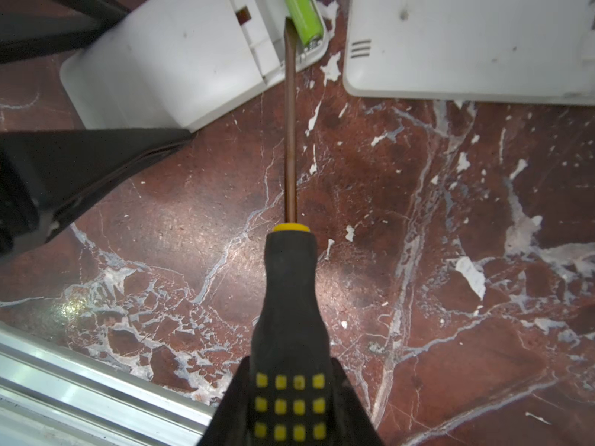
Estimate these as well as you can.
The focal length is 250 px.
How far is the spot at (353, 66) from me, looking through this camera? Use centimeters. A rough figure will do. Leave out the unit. 12
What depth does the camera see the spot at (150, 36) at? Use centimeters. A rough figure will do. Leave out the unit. 11
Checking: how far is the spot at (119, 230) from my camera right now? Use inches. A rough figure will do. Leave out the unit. 6
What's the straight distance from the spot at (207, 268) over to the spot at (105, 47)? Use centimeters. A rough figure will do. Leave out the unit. 12
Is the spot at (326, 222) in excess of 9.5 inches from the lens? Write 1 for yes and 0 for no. 0
